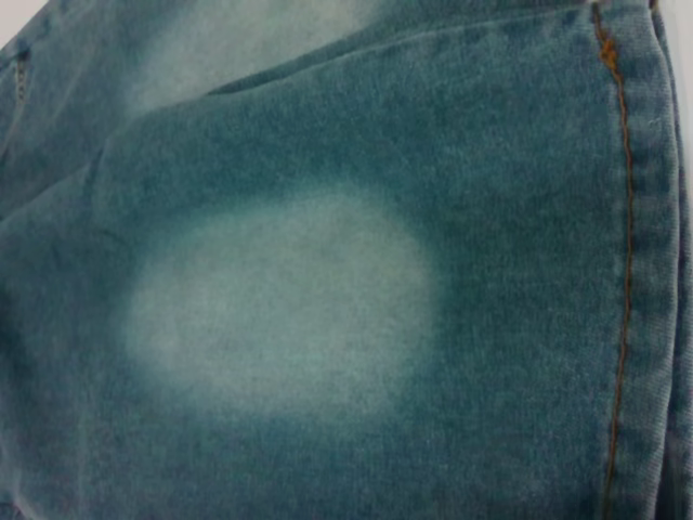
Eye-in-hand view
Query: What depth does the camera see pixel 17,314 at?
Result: Close to 15.2 inches.
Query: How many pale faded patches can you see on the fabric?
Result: There are two pale faded patches.
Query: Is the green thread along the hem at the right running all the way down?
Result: The thread is orange-brown, not green.
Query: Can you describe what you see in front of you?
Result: I see a close-up of a blue denim garment lying on a pale surface.
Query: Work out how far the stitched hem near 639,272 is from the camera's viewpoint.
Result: The camera is 7.4 inches from the stitched hem near 639,272.
